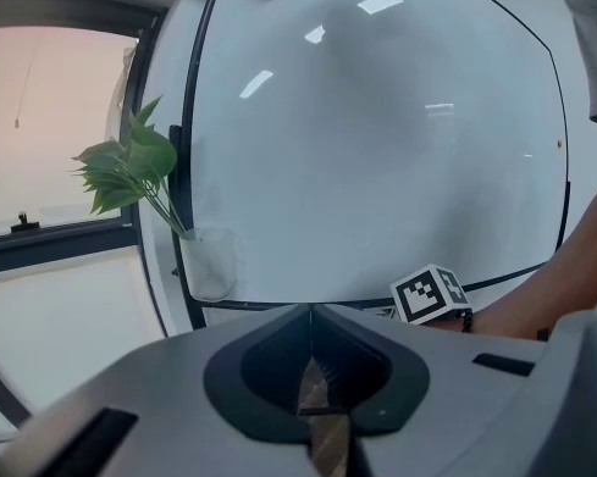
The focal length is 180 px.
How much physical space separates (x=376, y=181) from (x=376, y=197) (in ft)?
0.087

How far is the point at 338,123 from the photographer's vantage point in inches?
9.70

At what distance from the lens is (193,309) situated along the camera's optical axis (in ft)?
1.144

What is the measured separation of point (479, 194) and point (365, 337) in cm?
42.4

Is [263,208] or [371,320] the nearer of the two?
[371,320]

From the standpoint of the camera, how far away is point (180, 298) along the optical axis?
0.446m

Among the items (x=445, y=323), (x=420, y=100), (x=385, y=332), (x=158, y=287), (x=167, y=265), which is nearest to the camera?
(x=385, y=332)

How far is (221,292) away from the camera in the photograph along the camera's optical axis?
283 mm

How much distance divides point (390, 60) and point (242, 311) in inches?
21.32

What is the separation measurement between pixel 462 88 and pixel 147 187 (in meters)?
0.588

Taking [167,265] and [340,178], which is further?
[167,265]

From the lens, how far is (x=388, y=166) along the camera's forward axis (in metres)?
0.265

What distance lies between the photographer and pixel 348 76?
0.220 metres

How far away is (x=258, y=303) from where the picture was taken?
13.64 inches

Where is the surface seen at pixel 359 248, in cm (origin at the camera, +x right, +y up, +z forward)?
(10.5, -1.8, 31.0)

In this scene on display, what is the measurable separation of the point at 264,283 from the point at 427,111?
16.91 inches

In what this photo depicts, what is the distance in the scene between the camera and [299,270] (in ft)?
1.061

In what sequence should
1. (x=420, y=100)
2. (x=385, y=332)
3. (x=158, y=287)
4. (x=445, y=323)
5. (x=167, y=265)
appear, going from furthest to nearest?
1. (x=158, y=287)
2. (x=167, y=265)
3. (x=420, y=100)
4. (x=445, y=323)
5. (x=385, y=332)

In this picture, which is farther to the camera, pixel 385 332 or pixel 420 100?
pixel 420 100

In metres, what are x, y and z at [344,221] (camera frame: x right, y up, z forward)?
(0.076, 0.027, 0.295)

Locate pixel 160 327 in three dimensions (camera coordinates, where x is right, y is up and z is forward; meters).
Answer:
(-0.605, -0.403, 0.693)

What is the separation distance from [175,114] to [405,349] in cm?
41.6

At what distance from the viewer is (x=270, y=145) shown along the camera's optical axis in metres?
0.259
